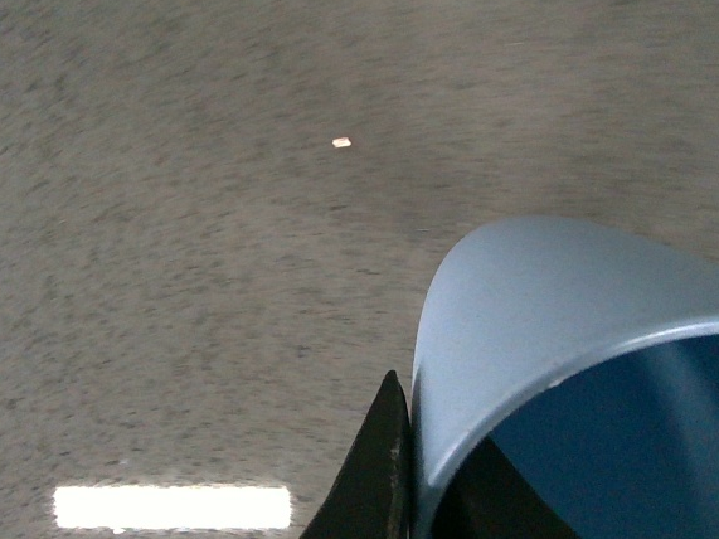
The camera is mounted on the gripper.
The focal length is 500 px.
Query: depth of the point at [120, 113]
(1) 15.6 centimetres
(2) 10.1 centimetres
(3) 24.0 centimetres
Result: (3)
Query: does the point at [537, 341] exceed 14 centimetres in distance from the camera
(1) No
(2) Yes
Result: (1)
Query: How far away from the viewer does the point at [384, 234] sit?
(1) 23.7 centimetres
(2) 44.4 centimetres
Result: (1)
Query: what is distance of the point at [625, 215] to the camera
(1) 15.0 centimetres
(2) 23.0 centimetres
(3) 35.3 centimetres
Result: (2)
